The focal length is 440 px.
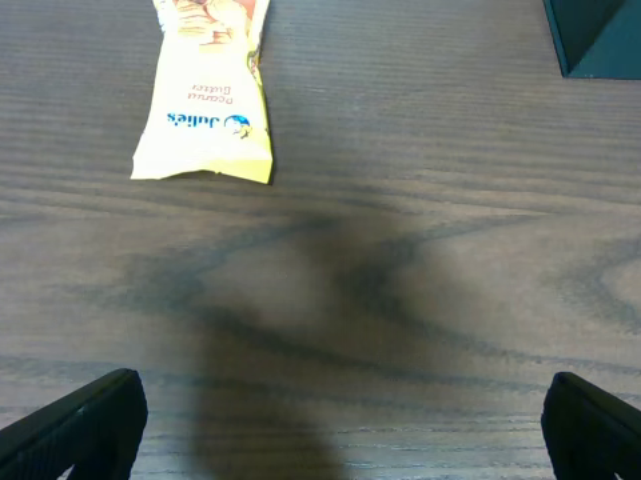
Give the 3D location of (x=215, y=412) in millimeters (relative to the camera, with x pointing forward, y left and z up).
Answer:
(185, 44, -73)

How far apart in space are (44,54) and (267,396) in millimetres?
224

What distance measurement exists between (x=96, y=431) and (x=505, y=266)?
0.186 metres

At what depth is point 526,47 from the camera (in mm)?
262

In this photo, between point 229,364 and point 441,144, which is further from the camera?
point 441,144

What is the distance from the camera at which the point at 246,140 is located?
212 millimetres

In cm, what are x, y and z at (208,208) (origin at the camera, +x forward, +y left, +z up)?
(21.7, 5.5, 1.5)

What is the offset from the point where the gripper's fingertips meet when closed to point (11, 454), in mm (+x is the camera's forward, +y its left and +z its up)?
(-31, 48, 3)

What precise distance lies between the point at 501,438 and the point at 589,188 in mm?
140

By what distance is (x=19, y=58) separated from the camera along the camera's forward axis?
0.246 metres

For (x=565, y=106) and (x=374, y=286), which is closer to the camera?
(x=374, y=286)

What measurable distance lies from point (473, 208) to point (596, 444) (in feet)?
0.522

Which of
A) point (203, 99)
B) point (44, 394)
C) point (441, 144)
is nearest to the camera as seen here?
point (44, 394)

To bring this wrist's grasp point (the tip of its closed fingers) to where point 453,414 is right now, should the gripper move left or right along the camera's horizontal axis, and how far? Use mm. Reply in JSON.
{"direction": "right", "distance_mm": 54}

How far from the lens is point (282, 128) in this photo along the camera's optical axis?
0.235 m

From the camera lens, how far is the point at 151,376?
189 millimetres

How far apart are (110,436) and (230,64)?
0.184 m

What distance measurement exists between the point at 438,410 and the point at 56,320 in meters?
0.173

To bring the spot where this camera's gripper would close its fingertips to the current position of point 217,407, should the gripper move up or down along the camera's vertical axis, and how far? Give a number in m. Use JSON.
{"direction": "down", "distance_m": 0.037}

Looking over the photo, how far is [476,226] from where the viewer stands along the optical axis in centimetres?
21.8

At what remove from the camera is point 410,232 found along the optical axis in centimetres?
21.6

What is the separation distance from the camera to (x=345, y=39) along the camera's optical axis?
25.9 cm

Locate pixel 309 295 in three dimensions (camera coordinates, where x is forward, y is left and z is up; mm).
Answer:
(203, 5, -26)

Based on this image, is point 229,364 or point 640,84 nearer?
point 229,364

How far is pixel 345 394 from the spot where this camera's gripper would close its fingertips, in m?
0.099

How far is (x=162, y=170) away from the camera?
208mm

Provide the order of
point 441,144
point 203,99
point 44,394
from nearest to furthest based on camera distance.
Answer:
point 44,394, point 203,99, point 441,144
